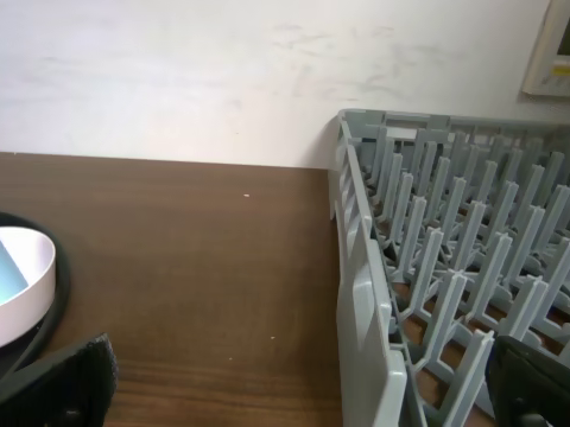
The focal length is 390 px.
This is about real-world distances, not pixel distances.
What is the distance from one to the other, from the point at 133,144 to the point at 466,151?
507mm

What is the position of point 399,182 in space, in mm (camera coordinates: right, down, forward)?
(129, -35, 428)

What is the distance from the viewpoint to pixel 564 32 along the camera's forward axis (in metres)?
0.498

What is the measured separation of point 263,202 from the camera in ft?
1.707

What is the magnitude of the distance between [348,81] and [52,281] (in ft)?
1.443

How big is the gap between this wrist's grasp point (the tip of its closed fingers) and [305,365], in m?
0.216

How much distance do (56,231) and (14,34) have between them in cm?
31.0

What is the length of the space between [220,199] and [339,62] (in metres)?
0.255

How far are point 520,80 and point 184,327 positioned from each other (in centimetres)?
55.5

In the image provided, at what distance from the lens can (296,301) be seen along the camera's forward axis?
355 mm

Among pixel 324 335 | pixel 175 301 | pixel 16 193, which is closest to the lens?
pixel 324 335

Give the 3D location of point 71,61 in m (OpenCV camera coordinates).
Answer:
(-0.304, -0.218, 0.554)

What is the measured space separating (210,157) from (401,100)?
30.6 cm

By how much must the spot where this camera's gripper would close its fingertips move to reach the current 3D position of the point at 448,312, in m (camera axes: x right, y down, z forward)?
(0.111, 0.034, 0.169)

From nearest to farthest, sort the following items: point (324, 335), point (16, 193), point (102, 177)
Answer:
point (324, 335) < point (16, 193) < point (102, 177)

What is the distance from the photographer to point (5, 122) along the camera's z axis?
605mm

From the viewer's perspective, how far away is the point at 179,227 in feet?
1.508

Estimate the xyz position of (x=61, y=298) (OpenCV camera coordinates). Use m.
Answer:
(-0.194, 0.074, 0.338)

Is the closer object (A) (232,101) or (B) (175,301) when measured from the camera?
(B) (175,301)

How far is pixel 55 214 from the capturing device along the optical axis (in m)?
0.473

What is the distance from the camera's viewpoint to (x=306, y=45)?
529 mm

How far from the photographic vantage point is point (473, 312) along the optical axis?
12.89 inches

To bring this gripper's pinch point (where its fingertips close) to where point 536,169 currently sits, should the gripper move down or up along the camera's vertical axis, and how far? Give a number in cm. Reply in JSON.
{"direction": "up", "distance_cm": 8.6}

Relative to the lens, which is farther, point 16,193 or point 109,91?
point 109,91

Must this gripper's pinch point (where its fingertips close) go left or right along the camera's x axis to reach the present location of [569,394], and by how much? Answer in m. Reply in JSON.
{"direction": "right", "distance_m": 0.048}

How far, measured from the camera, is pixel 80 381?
0.083m
